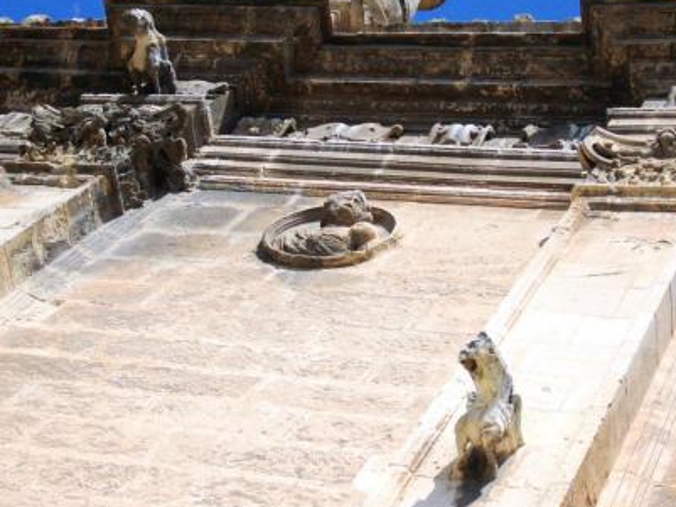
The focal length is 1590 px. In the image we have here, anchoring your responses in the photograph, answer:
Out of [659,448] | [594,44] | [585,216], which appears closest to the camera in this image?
[659,448]

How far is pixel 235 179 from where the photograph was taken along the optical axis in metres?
11.3

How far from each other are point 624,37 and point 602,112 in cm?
55

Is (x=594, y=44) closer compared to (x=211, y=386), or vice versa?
(x=211, y=386)

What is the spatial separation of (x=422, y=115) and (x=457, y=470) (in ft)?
18.2

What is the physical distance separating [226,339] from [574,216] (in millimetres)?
2210

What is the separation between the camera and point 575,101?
1166 centimetres

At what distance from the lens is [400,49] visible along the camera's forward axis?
40.1ft

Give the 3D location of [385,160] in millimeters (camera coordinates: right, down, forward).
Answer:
(329, -646, 11110)

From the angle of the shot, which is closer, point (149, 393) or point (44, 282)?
point (149, 393)

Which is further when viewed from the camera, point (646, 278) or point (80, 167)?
point (80, 167)

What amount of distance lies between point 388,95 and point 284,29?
1.03m

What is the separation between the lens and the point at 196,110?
11676 millimetres

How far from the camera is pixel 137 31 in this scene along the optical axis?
12280mm

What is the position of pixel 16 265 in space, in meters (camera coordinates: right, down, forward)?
(-2.02, 0.07, 10.02)

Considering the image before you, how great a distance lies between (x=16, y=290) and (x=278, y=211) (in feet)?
6.24

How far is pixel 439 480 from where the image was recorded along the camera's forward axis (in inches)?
266

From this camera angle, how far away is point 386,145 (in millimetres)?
11267

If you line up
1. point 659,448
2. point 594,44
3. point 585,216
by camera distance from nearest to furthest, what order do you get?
point 659,448, point 585,216, point 594,44

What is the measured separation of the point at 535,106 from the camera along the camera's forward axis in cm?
1170

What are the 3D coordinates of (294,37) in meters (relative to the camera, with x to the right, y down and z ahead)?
(-0.34, -1.68, 12.42)

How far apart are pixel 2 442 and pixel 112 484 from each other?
0.81 m

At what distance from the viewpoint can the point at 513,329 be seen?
8.02 metres
